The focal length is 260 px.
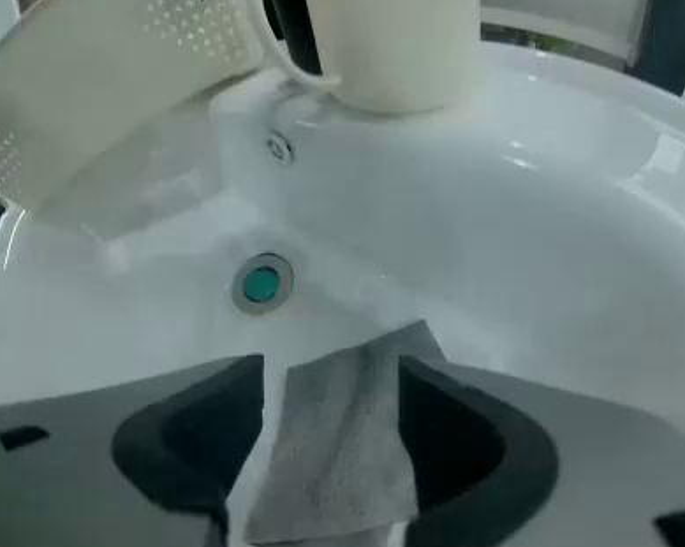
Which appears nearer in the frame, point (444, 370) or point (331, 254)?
point (444, 370)

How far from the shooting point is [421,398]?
0.275 feet

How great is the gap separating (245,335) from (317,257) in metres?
0.094

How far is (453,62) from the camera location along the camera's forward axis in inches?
3.59

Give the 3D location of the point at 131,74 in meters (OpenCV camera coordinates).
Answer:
(-0.174, -0.157, 0.143)

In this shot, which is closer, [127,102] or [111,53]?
[111,53]

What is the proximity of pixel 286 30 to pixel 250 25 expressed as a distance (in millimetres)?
60

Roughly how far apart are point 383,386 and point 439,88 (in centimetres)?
19.1

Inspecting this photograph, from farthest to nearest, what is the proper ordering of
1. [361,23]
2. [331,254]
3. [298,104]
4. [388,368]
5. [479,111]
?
[331,254] > [388,368] > [298,104] > [479,111] > [361,23]

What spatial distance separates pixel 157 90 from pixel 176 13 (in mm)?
68

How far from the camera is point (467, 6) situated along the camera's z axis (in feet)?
0.234

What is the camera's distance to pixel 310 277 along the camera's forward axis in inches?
9.27

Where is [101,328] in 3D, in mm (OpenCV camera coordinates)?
(-278, 74, 245)

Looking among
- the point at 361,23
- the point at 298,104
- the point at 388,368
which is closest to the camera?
the point at 361,23

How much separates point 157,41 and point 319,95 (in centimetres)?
14.7

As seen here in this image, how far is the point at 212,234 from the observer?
10.80 inches

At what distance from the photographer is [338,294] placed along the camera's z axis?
22.5 centimetres

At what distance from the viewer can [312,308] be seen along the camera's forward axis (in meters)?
0.225

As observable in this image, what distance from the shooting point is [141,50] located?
0.132 metres

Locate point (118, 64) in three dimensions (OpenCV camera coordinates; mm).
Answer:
(-179, -161, 130)

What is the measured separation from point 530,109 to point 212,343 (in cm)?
28.6

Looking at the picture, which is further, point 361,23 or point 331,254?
point 331,254

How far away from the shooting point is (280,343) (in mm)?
218
